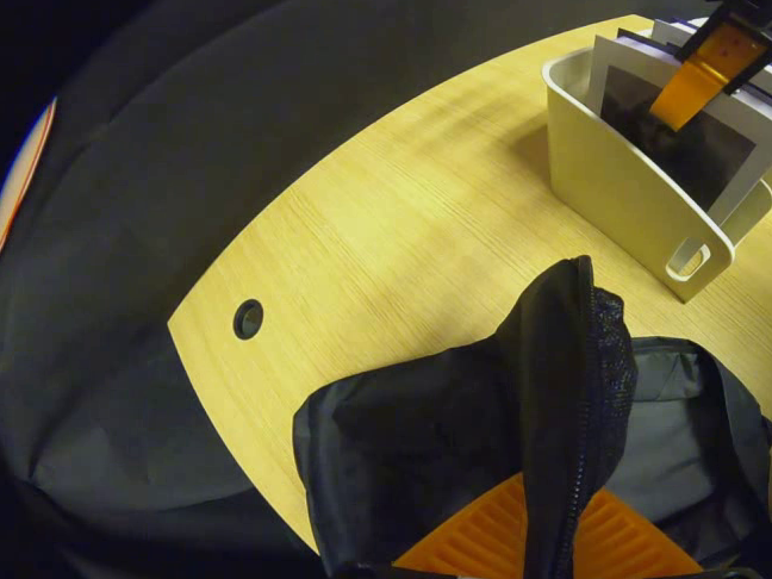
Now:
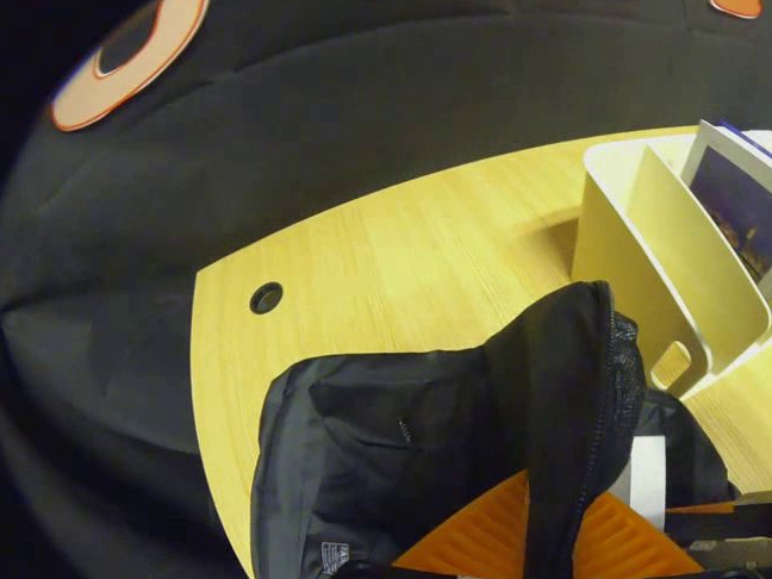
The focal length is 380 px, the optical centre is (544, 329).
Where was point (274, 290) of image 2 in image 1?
[252, 307]
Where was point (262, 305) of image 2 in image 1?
[247, 327]
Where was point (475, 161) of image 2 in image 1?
[404, 102]
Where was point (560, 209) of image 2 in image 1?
[515, 125]
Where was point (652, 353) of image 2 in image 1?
[668, 255]
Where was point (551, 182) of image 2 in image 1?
[490, 100]
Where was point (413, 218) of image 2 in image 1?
[364, 180]
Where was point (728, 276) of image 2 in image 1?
hidden
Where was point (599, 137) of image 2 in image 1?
[526, 45]
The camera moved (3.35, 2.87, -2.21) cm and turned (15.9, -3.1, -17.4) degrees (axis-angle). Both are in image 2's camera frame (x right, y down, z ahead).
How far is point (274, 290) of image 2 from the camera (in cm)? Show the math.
Match in image 1: (252, 307)
Lens distortion: too large to triangulate
Estimated depth ≈ 39.4 cm
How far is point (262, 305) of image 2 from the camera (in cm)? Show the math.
Match in image 1: (247, 327)
Lens distortion: too large to triangulate
Estimated depth ≈ 38.3 cm
